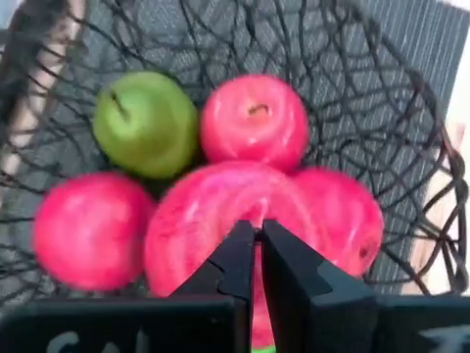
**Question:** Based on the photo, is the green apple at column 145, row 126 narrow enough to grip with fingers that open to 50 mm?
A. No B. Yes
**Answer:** A

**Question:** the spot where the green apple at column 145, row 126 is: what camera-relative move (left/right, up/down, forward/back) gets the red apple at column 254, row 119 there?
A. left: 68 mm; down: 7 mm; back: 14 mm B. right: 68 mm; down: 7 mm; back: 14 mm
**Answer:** A

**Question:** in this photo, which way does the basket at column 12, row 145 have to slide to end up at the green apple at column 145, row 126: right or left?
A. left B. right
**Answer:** B

